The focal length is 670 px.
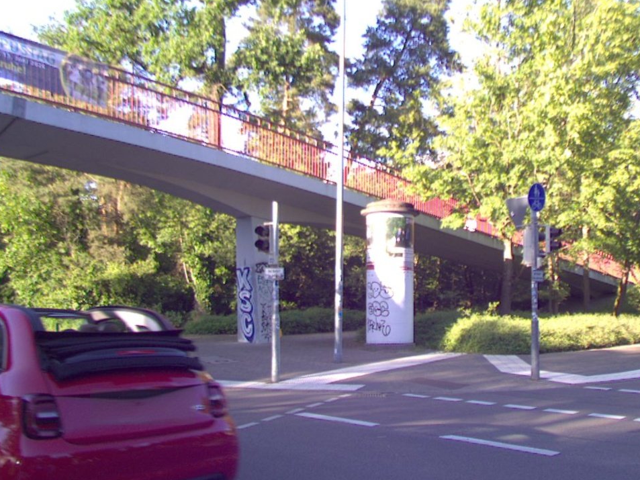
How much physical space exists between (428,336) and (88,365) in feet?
54.1

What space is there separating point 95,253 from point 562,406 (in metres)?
24.3

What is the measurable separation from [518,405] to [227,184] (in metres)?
11.7

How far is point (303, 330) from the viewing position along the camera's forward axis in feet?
84.3

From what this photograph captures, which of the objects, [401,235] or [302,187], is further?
[302,187]

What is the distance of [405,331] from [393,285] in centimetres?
129

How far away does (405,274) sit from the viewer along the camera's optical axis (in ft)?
60.7

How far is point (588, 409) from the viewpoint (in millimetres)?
9758

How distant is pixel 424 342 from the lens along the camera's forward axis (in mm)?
19668

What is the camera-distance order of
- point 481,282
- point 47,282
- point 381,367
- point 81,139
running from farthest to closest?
point 481,282 > point 47,282 > point 81,139 > point 381,367

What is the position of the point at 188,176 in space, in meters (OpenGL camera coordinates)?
(-3.55, 1.66, -18.81)

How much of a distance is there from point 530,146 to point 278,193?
28.5 ft

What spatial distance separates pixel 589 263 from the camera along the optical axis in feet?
103

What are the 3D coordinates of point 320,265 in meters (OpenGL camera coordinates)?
(0.06, -1.24, -32.83)

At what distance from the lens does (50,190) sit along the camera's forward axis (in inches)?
1148

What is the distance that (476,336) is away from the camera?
18300mm

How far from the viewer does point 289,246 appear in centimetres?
3043

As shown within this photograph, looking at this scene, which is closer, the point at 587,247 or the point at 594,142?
the point at 594,142

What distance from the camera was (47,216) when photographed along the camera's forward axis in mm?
30180

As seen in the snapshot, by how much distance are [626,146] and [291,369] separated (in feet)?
36.9

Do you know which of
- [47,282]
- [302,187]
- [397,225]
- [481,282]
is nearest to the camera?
[397,225]

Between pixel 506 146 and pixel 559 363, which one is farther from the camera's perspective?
pixel 506 146

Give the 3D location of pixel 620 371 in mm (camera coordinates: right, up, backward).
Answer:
(6706, -2847, -14332)
